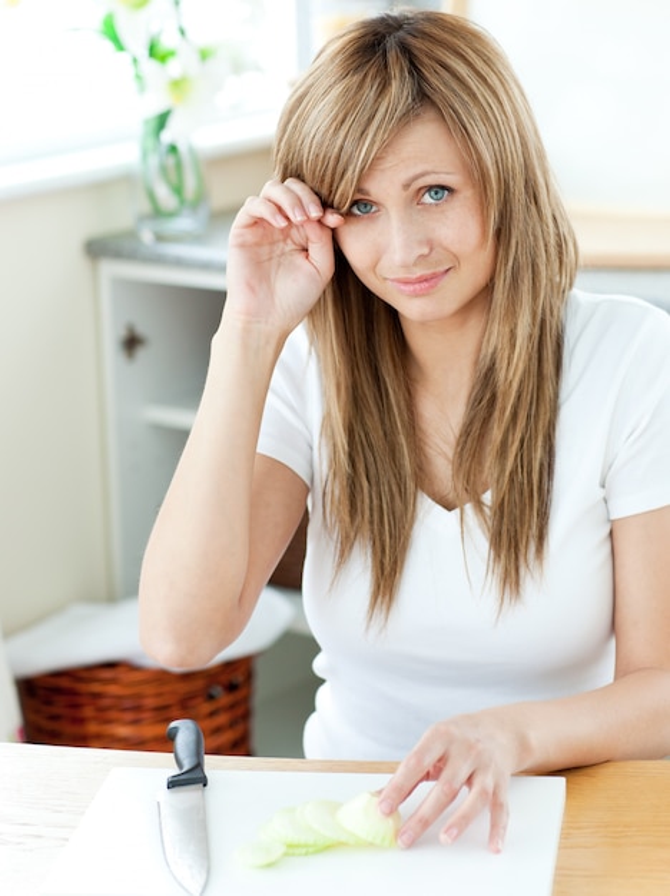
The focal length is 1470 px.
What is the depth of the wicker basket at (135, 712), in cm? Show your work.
Endpoints: (20, 706), (252, 706)
Actual span: about 36.7 cm
Span in pixels = 252 - 20 = 232 px
Distance = focal length * actual span / span in pixels = 1470 * 36.7 / 232 = 232.5 cm
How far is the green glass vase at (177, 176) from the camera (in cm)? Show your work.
Endpoints: (166, 110), (166, 240)
Actual span: about 22.0 cm
Span in pixels = 240 - 110 = 130 px
Distance = focal length * actual span / span in pixels = 1470 * 22.0 / 130 = 248.8 cm
